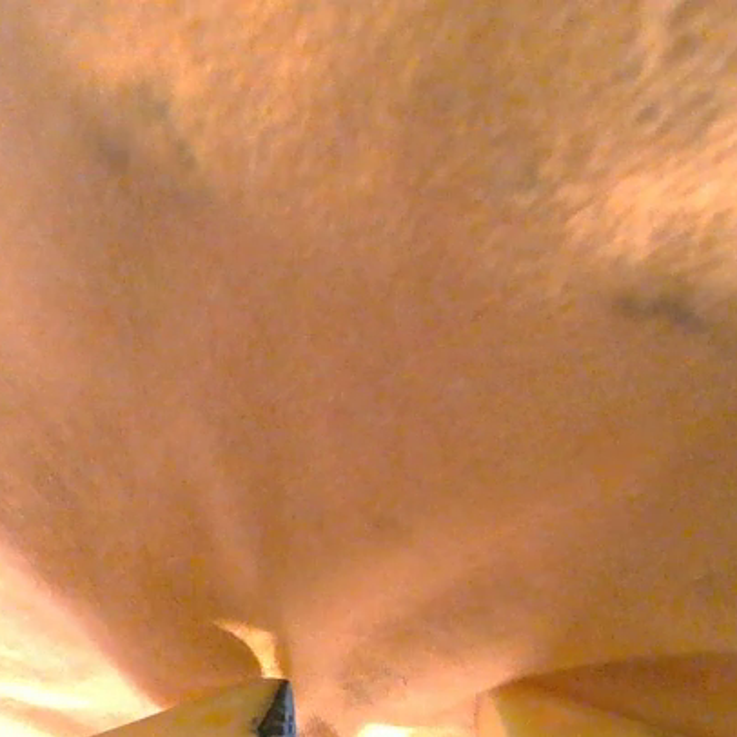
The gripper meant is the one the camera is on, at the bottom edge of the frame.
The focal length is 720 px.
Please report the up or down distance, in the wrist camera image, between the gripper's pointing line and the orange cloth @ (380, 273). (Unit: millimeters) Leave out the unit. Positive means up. +59
